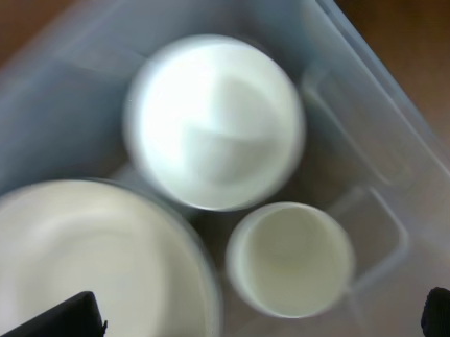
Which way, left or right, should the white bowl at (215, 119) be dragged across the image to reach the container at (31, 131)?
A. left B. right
A

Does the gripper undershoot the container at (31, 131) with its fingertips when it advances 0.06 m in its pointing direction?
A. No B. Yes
B

